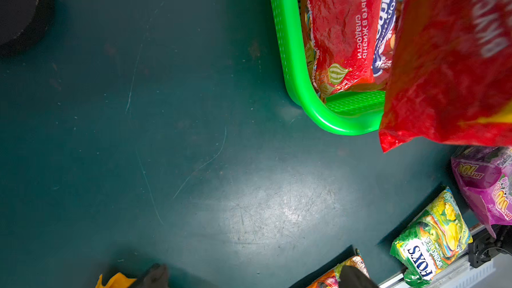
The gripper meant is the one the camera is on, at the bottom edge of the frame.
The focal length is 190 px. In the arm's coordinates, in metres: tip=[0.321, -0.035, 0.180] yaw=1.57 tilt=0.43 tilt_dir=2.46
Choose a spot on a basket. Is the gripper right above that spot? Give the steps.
Basket: at (353, 120)
Where the gripper would land: (219, 190)
Offset right in the picture ≈ 0.117 m
Offset up in the picture ≈ 0.079 m
Picture right, in the arm's axes = (cos(yaw), sin(yaw)) = (cos(1.57), sin(1.57)) = (0.001, 1.000)
Picture up, in the arm's axes = (-sin(yaw), cos(yaw)) = (-1.000, 0.001)
Move = offset right · picture right + offset up · picture up = 0.117 · (0.001, 1.000) + 0.079 · (-1.000, 0.001) = (-0.079, 0.117) m
Goal = tip + move = (0.321, -0.035) + (-0.079, 0.117) = (0.242, 0.082) m
Length of the move = √((-0.079)² + 0.117²) = 0.141 m
Lined up (within 0.02 m)? 0.141 ≥ 0.02, so no
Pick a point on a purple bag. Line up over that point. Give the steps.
Purple bag: at (480, 172)
Where the gripper would land: (219, 190)
Offset right in the picture ≈ 0.422 m
Offset up in the picture ≈ 0.011 m
Picture right, in the arm's axes = (cos(yaw), sin(yaw)) = (cos(1.57), sin(1.57)) = (0.001, 1.000)
Picture up, in the arm's axes = (-sin(yaw), cos(yaw)) = (-1.000, 0.001)
Move = offset right · picture right + offset up · picture up = 0.422 · (0.001, 1.000) + 0.011 · (-1.000, 0.001) = (-0.011, 0.422) m
Goal = tip + move = (0.321, -0.035) + (-0.011, 0.422) = (0.310, 0.387) m
Length of the move = √((-0.011)² + 0.422²) = 0.422 m
Lined up already (within 0.02 m)? 0.422 ≥ 0.02, so no
